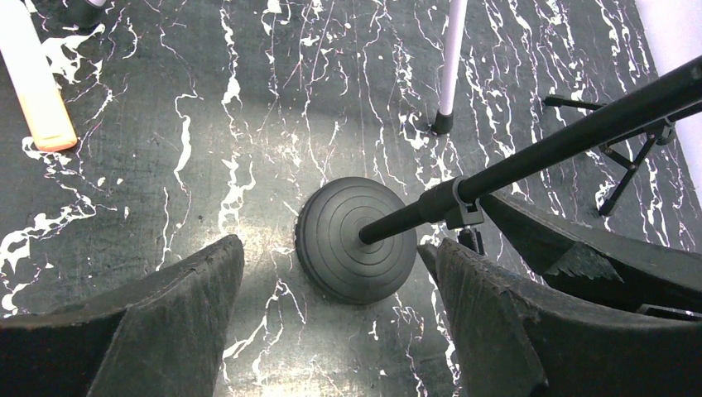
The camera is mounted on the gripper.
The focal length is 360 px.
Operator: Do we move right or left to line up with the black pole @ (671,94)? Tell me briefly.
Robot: Easy: right.
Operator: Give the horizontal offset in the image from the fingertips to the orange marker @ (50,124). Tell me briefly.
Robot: Best guess: 20.1 cm left.
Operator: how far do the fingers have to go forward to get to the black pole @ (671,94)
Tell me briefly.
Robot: 1.3 cm along the approach axis.
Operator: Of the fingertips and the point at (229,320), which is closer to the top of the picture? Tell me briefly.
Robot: The fingertips are nearer the top of the picture than the point at (229,320).
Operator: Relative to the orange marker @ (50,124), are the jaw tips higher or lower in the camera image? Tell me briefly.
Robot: The jaw tips are lower in the camera image.
